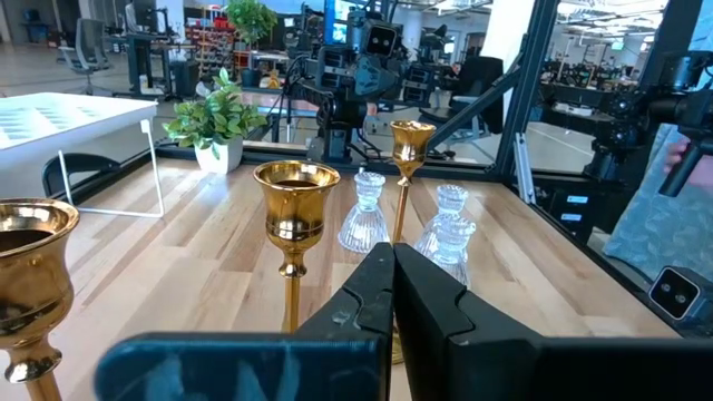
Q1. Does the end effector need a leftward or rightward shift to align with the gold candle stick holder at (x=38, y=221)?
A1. left

